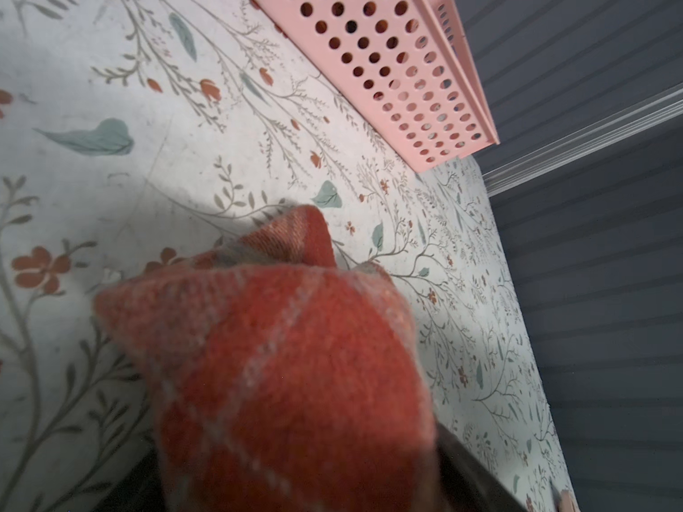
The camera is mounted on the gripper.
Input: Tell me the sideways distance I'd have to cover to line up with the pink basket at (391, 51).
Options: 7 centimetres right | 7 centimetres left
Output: 7 centimetres right
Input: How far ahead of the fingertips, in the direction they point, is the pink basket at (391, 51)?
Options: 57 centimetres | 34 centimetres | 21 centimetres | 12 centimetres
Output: 21 centimetres
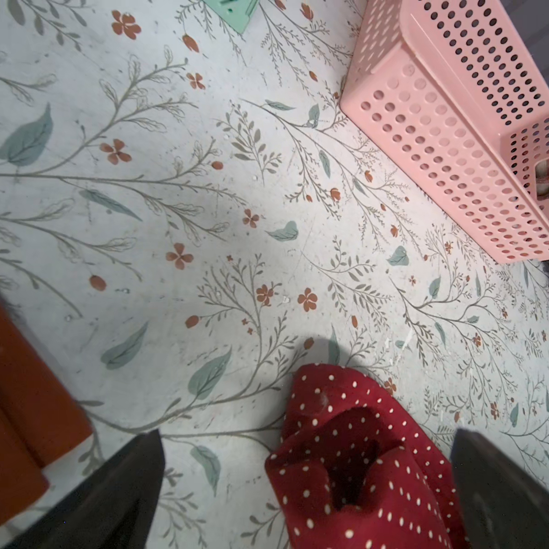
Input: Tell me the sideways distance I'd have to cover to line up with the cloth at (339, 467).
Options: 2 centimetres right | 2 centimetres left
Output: 2 centimetres right
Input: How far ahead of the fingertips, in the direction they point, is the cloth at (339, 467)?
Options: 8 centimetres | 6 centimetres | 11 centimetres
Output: 6 centimetres
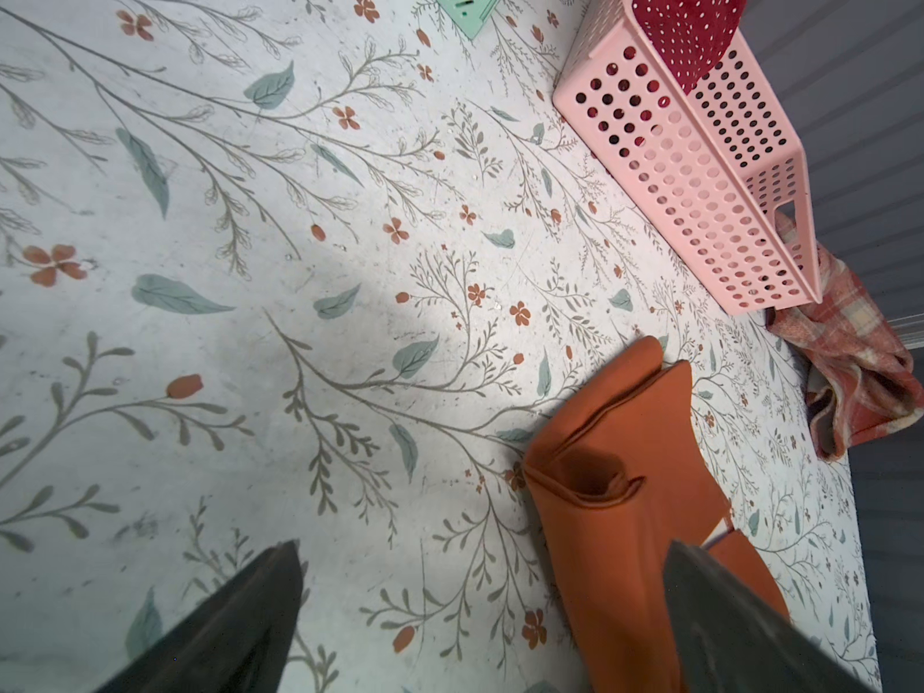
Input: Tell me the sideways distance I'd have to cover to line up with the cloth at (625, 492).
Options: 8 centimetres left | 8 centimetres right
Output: 8 centimetres right
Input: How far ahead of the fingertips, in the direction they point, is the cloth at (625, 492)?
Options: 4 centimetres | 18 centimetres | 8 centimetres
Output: 8 centimetres
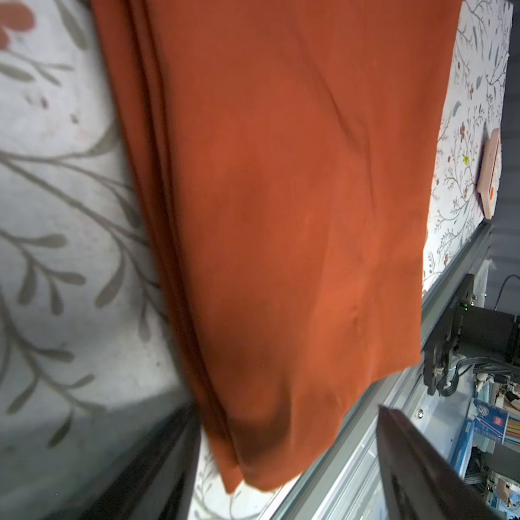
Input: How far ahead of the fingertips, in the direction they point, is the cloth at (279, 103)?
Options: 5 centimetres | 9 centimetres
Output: 5 centimetres
